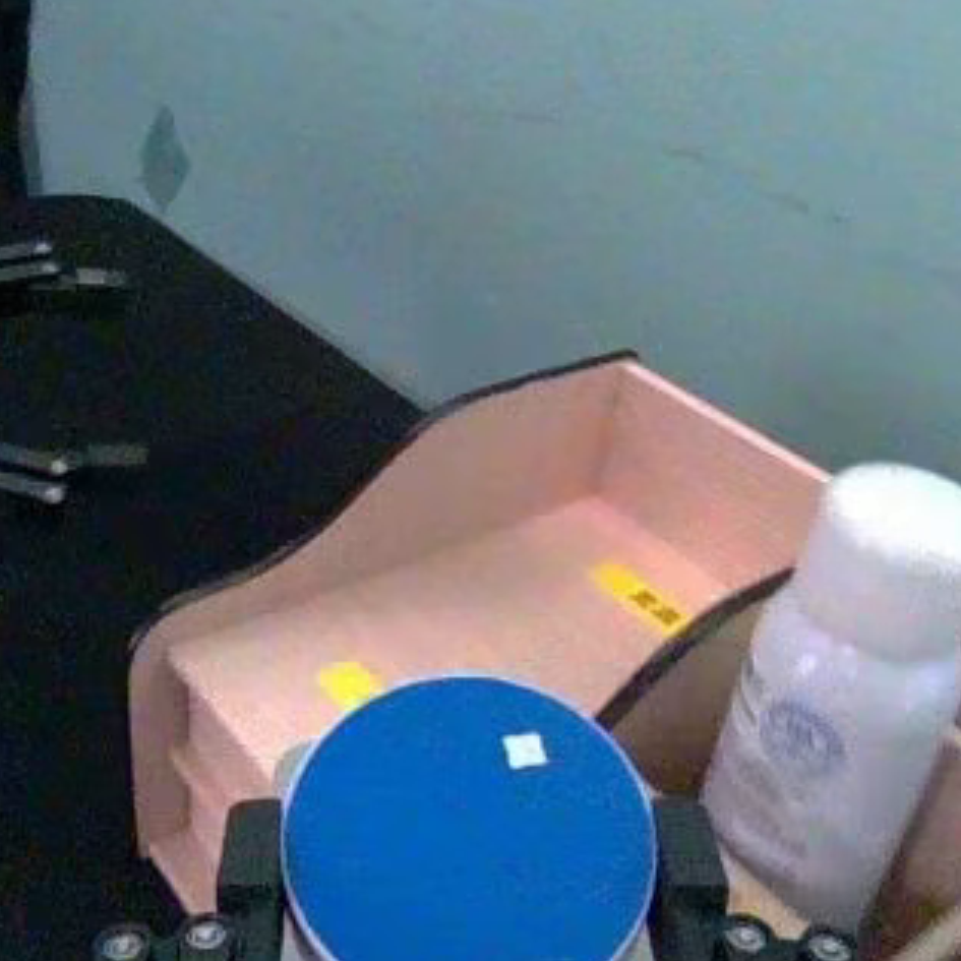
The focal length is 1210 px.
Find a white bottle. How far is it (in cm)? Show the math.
Location: (855, 672)
Opposite edges: (752, 644), (948, 728)
Apparent size = √((948 − 752)² + (728 − 644)²) = 213 px
Physical size ≈ 4.2 cm
Distance = focal length × physical size ÷ apparent size = 1210 × 4.2 ÷ 213 = 23.9 cm
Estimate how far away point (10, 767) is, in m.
0.41
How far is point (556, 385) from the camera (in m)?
0.39
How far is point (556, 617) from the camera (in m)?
0.37
